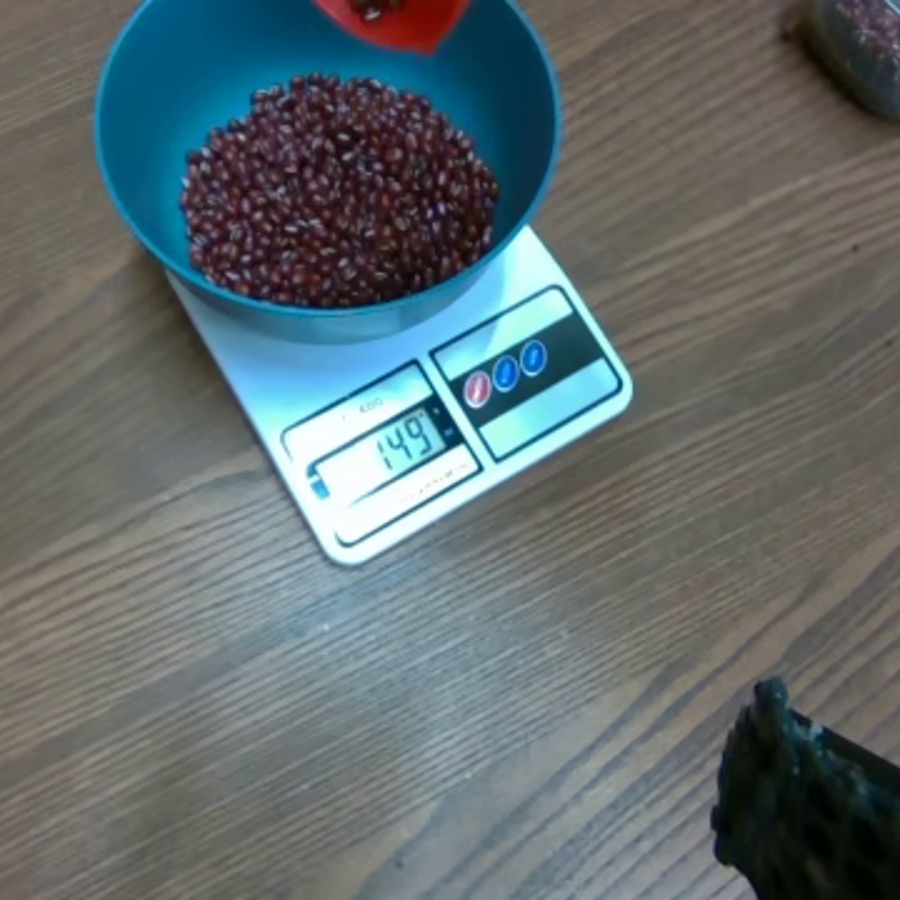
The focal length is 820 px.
the bowl at (123, 138) ahead of fingertips along the gripper's axis: 25.2 centimetres
pre-approach end effector alignment for the bowl at (123, 138): 8.6 centimetres left, 4.4 centimetres up
forward gripper travel left to the scale at (513, 398): 25.2 centimetres
lateral correction for the scale at (513, 398): 6.9 centimetres right
